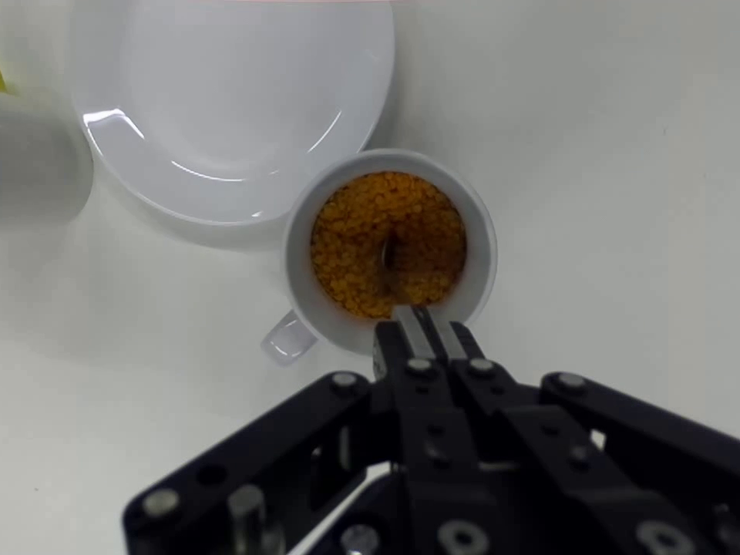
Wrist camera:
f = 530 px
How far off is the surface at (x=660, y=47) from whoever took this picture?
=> 11.5 inches.
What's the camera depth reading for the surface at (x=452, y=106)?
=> 11.9 inches.
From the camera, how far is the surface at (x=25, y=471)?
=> 13.8 inches.
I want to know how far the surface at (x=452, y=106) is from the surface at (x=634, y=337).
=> 6.5 inches.
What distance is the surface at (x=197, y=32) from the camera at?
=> 11.7 inches.
